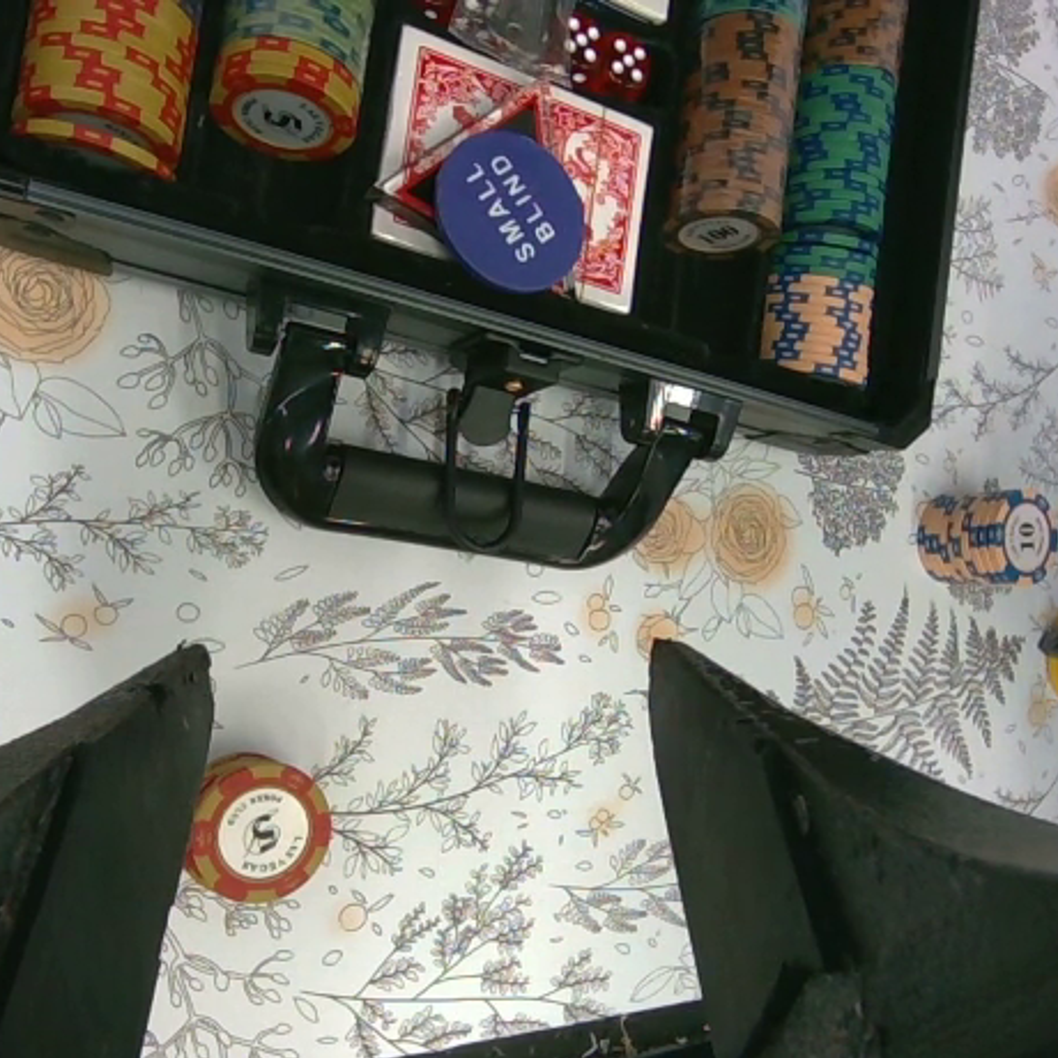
| sensor-to-loose chip at (258, 831) distance (mm) | 255 |
| red deck (x, y) | (449, 104) |
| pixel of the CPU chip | not visible |
| width across the blue button (mm) | 48 |
